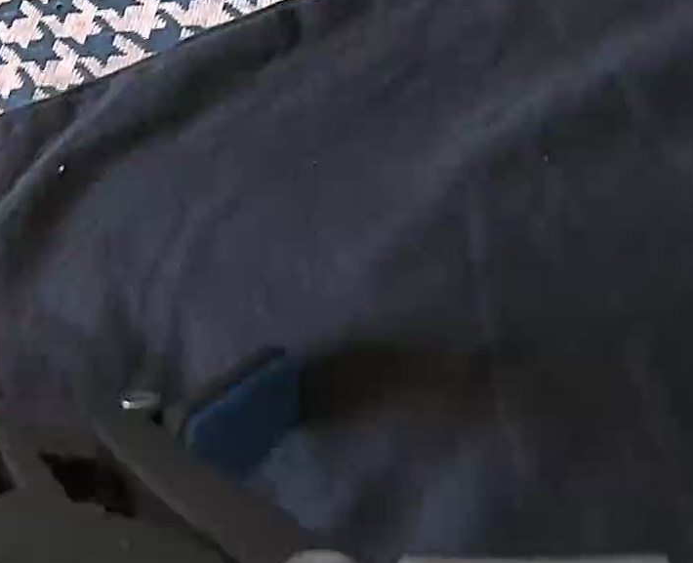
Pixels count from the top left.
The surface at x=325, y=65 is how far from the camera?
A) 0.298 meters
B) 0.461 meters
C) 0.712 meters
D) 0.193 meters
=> D
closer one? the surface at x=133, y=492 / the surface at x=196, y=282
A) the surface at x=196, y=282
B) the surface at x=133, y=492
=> B
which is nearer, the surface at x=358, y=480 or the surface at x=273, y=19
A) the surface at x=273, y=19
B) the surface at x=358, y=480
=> B
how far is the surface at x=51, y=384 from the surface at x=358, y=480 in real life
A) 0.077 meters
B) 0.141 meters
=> A
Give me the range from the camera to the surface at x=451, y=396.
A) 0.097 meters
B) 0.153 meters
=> B
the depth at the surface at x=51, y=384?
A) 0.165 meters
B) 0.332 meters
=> A
